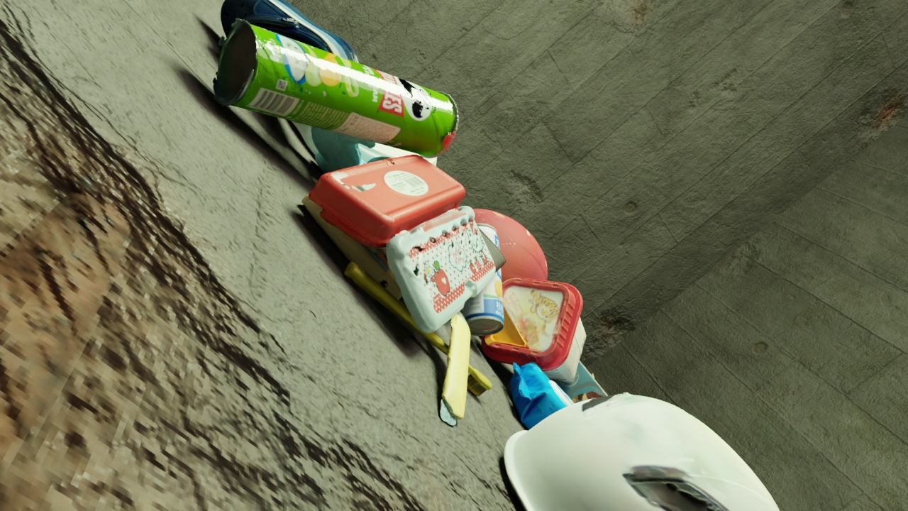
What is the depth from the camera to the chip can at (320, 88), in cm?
60.5
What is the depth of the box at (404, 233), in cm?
58.1
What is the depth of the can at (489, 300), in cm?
81.2
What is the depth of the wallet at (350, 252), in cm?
57.4
